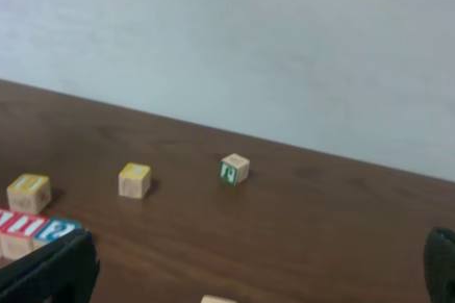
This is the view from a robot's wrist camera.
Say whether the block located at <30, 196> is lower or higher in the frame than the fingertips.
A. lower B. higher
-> B
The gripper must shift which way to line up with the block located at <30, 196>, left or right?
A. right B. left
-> B
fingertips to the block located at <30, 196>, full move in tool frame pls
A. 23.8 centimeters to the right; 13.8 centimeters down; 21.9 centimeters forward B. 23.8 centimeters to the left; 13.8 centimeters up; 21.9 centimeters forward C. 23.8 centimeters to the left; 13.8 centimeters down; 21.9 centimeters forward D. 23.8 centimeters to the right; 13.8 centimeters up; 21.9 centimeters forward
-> C
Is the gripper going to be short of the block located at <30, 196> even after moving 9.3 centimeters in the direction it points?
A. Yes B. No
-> A
